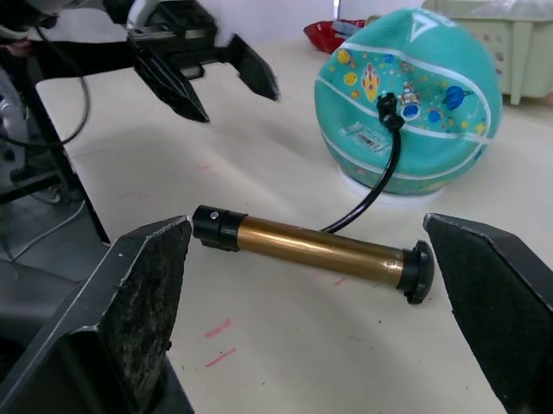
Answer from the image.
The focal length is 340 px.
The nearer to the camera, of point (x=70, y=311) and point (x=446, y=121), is point (x=70, y=311).
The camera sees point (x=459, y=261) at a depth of 8.5cm.
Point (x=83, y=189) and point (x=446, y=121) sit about 38.6cm from each other.
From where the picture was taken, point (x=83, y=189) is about 39.0cm away.
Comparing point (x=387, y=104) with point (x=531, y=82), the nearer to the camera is point (x=387, y=104).
